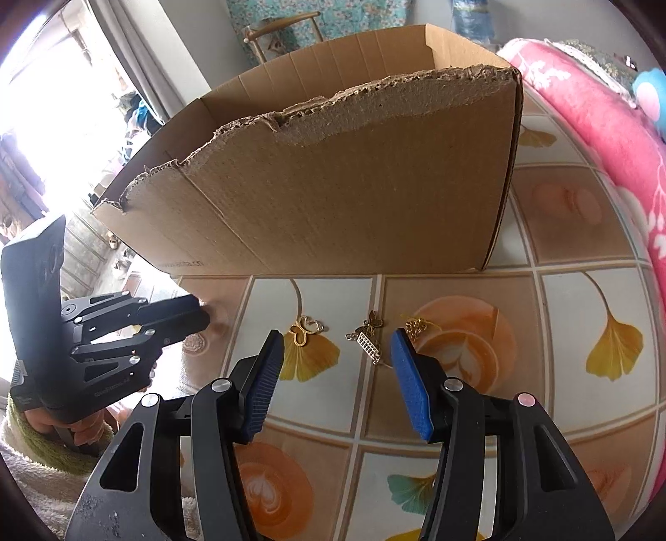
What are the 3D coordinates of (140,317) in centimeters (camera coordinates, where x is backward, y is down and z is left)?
(-14.8, 3.3, 15.2)

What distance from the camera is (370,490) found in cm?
9.3

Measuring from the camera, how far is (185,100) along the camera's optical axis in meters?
1.146

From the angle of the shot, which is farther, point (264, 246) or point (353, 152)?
point (264, 246)

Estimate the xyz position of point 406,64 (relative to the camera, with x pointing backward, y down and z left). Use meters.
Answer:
(-0.191, -0.216, -0.068)

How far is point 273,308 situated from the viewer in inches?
6.57

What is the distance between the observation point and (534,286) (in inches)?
4.65

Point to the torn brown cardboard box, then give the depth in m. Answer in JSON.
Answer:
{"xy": [333, 187], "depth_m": 0.099}

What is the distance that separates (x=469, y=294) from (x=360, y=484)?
4.65 inches

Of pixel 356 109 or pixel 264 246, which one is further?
pixel 264 246

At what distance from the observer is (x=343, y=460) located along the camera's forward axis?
0.105 meters

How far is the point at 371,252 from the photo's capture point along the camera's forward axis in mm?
136

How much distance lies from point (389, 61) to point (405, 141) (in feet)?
0.702

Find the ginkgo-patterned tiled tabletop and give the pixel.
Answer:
(583, 420)

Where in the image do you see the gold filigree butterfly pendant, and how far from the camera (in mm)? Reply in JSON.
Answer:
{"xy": [369, 335], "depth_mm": 137}

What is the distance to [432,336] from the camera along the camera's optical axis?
12.7 centimetres

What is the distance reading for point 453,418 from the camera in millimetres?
62

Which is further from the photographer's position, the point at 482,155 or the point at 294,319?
the point at 294,319

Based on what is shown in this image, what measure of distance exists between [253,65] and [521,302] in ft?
6.851

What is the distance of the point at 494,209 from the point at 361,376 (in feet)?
0.342
